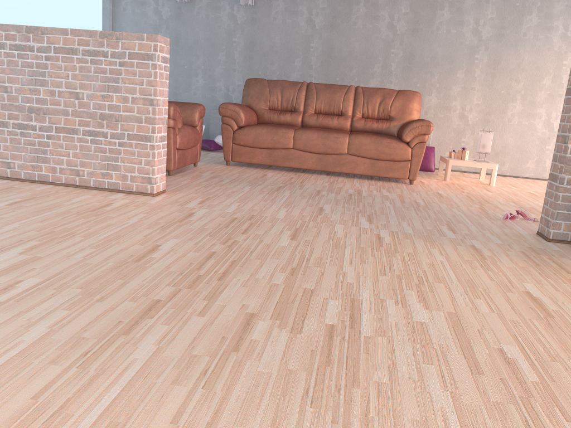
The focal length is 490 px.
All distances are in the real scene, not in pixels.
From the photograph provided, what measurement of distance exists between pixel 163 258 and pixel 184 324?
652mm

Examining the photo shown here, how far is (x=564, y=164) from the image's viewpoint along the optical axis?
2.95 metres

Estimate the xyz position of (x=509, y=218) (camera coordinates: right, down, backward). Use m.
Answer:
(1.65, 0.03, -3.65)

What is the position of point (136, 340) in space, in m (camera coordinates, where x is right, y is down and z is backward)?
(-0.43, 0.36, -1.42)

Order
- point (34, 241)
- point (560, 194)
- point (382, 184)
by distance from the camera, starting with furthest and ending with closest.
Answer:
1. point (382, 184)
2. point (560, 194)
3. point (34, 241)

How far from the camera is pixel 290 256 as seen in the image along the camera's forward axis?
2.32 metres

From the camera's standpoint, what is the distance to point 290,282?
1979 millimetres

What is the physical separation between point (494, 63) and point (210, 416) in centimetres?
630

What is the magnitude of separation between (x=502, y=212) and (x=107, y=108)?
9.99 feet

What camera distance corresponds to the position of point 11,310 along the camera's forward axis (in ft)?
5.05

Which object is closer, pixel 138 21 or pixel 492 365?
pixel 492 365

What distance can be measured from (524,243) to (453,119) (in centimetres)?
385

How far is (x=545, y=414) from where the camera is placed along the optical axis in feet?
4.02

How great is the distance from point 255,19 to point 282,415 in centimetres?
624

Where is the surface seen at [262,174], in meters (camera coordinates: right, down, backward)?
(-0.23, -0.38, -4.83)

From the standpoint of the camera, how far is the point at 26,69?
11.0 ft

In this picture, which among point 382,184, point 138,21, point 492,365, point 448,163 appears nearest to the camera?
point 492,365

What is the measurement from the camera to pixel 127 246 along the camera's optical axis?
2.27 m

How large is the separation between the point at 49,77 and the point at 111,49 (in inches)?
19.3

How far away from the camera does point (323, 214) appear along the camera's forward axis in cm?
327

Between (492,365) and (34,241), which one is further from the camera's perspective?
(34,241)

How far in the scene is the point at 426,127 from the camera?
4.84 meters

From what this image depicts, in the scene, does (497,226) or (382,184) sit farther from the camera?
(382,184)
